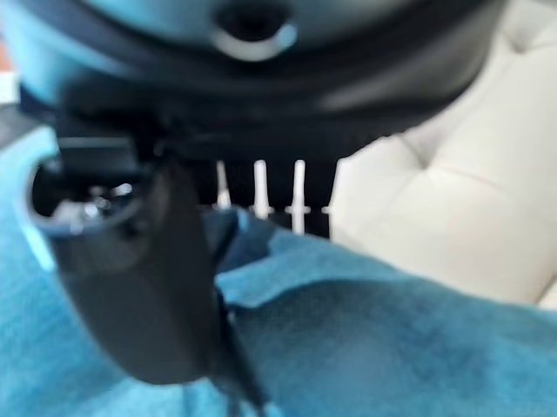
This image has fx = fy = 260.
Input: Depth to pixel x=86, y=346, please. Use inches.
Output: About 3.8in.
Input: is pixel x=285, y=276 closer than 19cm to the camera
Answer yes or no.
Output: Yes.
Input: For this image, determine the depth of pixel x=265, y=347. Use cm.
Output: Approximately 8.4cm.
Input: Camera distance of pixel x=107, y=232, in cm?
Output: Depth: 5.2cm.
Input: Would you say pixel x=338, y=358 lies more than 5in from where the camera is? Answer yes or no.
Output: No.
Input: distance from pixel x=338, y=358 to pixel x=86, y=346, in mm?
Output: Around 92mm, point to point.
